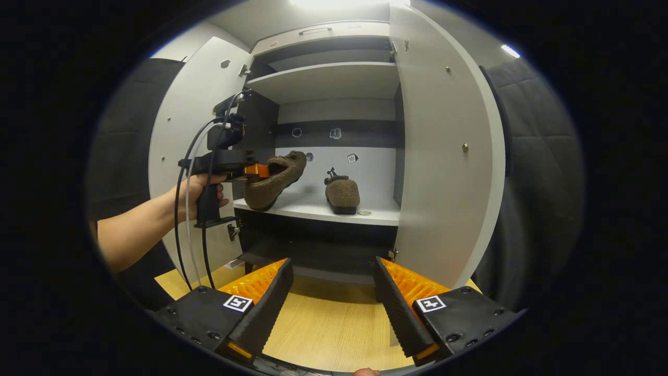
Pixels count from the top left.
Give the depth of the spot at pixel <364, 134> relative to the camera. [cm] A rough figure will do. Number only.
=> 60
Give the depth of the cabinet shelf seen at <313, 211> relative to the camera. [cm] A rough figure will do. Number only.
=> 42
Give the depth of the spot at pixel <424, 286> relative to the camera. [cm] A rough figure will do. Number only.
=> 8
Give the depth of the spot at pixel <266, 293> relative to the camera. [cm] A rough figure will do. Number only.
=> 8
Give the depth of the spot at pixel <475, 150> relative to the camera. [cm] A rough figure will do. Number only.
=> 11
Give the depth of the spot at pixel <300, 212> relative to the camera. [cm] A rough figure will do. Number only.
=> 40
